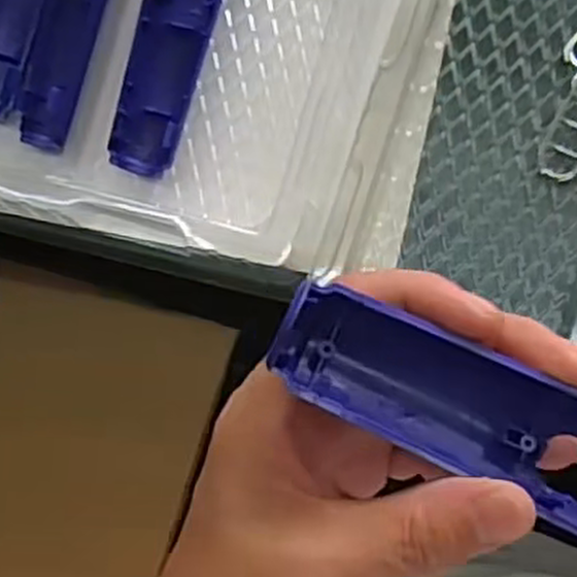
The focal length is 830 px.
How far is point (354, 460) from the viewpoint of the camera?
0.895 ft

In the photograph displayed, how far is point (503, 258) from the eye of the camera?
38.0 cm

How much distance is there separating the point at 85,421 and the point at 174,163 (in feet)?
0.839

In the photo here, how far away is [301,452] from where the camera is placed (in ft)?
0.785

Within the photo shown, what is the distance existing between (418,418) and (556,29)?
0.240 m

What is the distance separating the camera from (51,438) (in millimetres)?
586

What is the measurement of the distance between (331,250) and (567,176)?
4.48 inches

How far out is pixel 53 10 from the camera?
16.70 inches

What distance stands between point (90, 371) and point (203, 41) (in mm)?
275

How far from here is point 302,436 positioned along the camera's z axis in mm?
240

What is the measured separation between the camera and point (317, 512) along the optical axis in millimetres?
225

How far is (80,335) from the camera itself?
1.952 ft

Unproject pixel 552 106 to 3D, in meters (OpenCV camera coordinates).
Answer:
(0.122, -0.082, 0.383)

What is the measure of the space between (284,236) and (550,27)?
158 millimetres

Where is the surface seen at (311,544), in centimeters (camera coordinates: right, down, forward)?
(0.6, 7.0, 22.0)

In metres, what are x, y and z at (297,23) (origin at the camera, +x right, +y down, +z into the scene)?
(0.005, -0.126, 0.419)

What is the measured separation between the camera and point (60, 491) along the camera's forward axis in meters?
0.586

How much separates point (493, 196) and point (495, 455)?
0.587 feet
